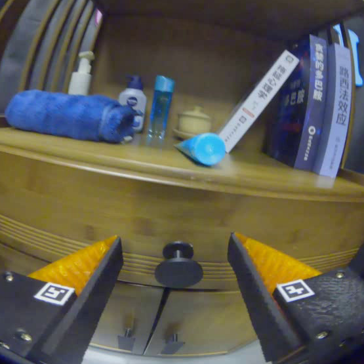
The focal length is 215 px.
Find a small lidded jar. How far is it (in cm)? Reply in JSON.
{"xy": [194, 120], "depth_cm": 40.3}
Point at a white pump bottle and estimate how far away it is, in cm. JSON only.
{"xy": [81, 75], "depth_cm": 38.9}
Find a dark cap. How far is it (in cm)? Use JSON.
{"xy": [135, 82], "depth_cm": 42.0}
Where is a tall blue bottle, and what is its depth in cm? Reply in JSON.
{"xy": [160, 106], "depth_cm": 41.9}
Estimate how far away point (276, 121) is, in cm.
41.9
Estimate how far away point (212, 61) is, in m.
0.482
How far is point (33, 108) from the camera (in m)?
0.214
